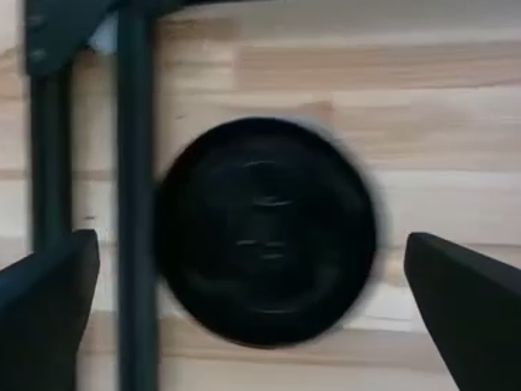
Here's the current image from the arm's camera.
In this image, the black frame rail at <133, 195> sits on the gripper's left.
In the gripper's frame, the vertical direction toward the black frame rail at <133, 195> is down.
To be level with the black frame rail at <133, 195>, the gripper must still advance 5.5 inches.
